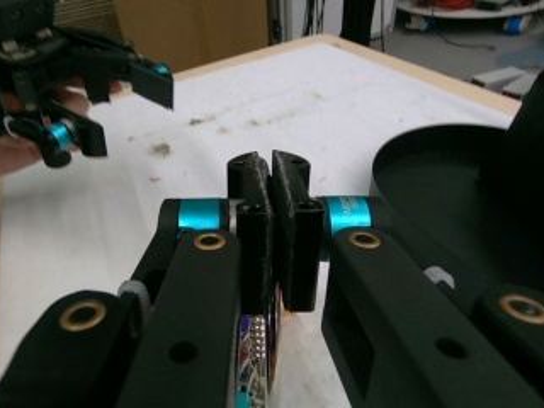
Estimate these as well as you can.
what is distance of the surface at <223, 131> to the camera
(Unit: cm) -> 42.1 cm
Which sits in front relative to the camera, the surface at <187, 85> or the surface at <162, 51>? -> The surface at <187, 85>
Length of the straight line joining the surface at <63, 196> and the surface at <187, 85>, in cm? -> 26.0 cm
How far back from the lens is the surface at <209, 67>, in cm? -> 62.0 cm
Please compare the surface at <454, 235> and the surface at <48, 68> and say which is nearer to the camera. -> The surface at <48, 68>
